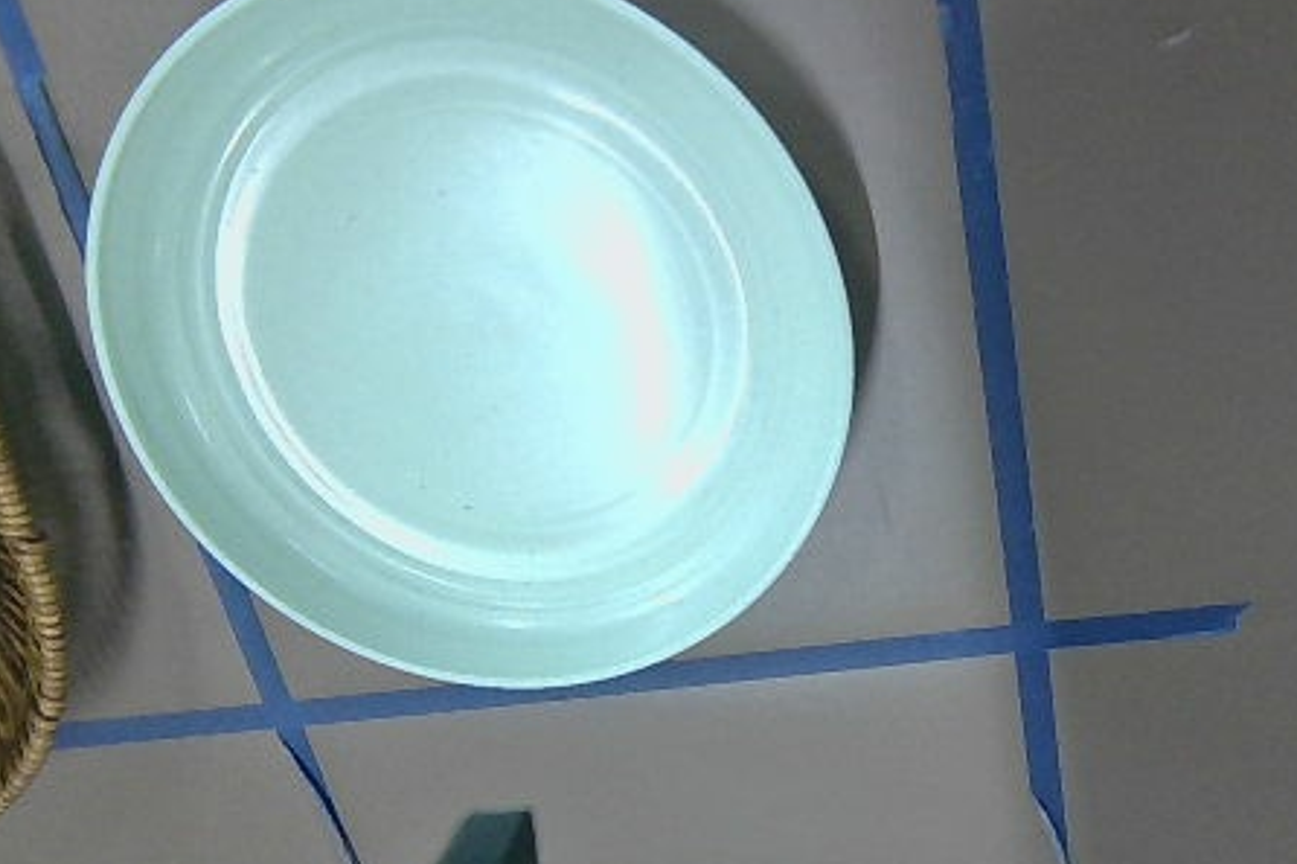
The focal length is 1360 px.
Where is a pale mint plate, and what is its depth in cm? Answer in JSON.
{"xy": [469, 309], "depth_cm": 36.0}
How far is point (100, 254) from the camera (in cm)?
34.3
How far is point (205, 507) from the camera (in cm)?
37.4
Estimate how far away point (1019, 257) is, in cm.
35.1
